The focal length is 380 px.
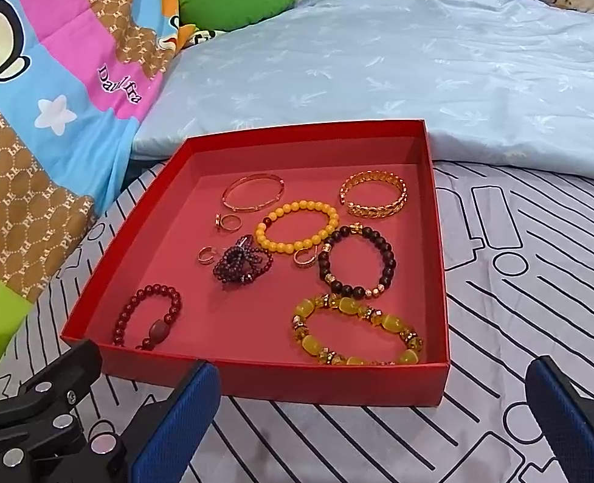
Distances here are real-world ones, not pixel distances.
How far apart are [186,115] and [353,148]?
0.234m

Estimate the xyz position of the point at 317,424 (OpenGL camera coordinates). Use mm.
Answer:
(8, -100, -191)

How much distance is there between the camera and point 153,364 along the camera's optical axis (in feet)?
0.654

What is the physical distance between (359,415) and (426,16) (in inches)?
31.14

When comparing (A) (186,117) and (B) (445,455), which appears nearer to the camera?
(B) (445,455)

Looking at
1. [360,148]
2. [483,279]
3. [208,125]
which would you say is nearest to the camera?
[483,279]

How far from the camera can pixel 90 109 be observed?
475mm

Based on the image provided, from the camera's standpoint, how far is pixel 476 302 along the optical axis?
0.731ft

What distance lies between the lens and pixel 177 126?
43.8cm

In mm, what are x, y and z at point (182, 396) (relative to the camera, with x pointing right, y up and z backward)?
(-31, -38, -88)

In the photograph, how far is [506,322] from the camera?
206mm

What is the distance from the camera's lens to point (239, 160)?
38.1 cm

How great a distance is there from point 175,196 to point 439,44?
46.7 centimetres

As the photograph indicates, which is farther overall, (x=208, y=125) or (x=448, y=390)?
(x=208, y=125)

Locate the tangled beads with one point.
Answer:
(244, 264)

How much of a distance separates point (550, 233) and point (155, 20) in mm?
772

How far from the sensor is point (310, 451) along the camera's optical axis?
18.1 centimetres

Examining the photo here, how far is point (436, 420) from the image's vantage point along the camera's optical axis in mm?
176
